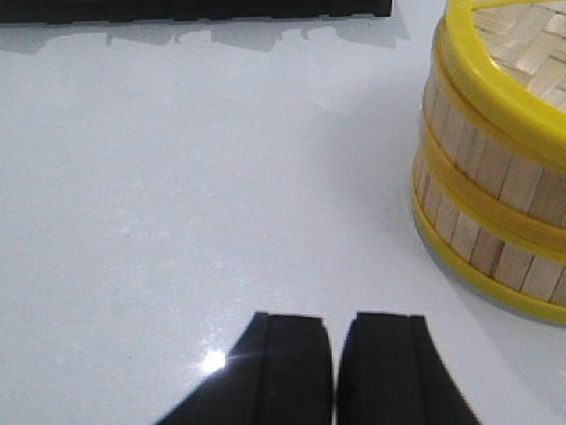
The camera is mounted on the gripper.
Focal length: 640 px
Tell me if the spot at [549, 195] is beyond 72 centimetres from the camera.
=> No.
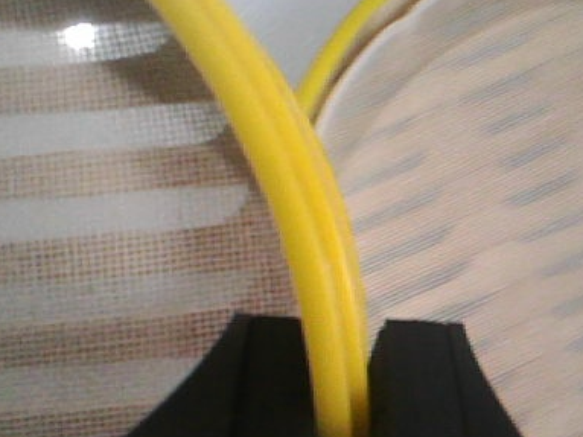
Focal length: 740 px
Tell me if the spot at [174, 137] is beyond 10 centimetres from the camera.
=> Yes.
